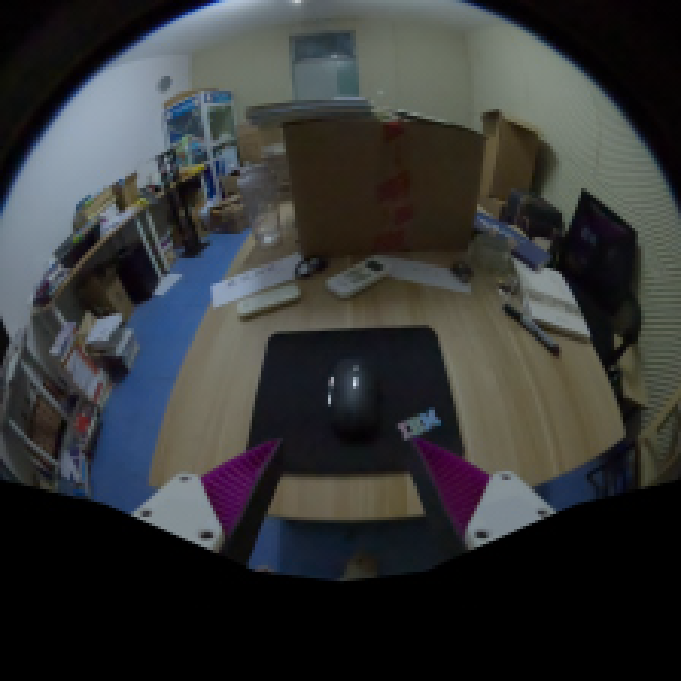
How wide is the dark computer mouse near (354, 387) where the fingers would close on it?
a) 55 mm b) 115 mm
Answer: a
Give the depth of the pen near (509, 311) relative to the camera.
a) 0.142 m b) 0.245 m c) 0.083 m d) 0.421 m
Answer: d
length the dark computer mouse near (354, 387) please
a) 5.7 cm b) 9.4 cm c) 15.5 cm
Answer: b
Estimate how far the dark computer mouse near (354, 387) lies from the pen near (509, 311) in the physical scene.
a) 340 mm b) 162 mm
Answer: a
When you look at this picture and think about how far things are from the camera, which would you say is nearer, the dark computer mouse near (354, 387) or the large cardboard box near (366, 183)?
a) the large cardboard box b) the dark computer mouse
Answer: b
